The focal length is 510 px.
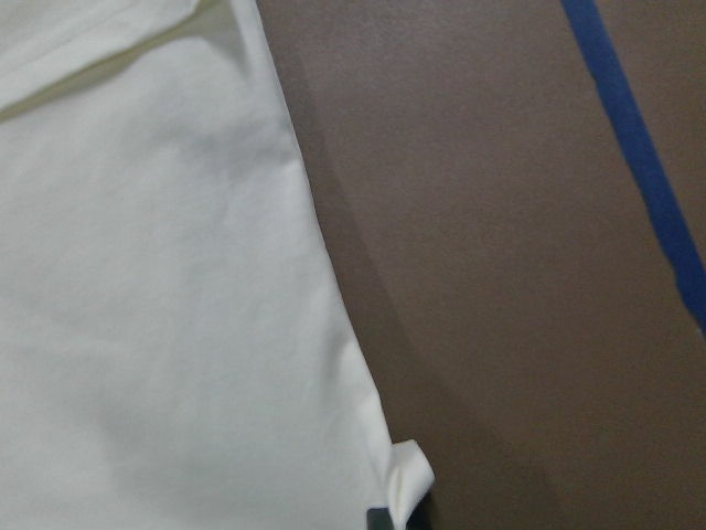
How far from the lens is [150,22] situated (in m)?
0.187

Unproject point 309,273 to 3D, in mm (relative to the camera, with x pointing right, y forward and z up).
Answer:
(-16, 177, -3)

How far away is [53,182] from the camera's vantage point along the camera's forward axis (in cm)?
19.1

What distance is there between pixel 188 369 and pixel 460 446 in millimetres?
98

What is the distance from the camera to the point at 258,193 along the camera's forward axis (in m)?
0.181

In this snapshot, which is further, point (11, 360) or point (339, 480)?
point (11, 360)

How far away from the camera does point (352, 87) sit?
0.179 meters

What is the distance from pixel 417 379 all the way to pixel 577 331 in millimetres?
54

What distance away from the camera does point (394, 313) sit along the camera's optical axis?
174 millimetres

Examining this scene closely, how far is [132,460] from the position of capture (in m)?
0.181

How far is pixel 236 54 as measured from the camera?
0.602ft

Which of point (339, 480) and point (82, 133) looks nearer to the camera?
point (339, 480)

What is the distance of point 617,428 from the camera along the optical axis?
0.536ft

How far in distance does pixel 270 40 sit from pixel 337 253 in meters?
0.080

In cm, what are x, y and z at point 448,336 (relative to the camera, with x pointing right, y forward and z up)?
(3.2, 17.1, -2.4)

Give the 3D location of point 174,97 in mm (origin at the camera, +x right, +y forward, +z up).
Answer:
(-65, 186, 60)

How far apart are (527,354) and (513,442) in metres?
0.029

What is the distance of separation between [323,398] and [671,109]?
14.8cm

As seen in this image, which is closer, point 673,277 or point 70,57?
point 673,277

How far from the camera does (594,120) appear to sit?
0.553ft
